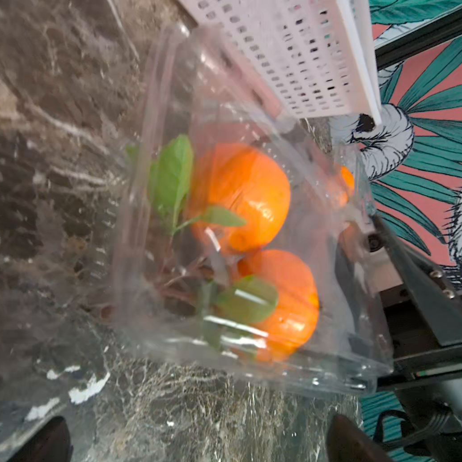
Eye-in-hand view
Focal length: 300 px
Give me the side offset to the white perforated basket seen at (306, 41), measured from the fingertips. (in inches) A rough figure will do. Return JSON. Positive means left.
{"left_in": -3}
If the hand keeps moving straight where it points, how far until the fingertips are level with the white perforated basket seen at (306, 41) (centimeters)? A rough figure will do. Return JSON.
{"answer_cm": 21}
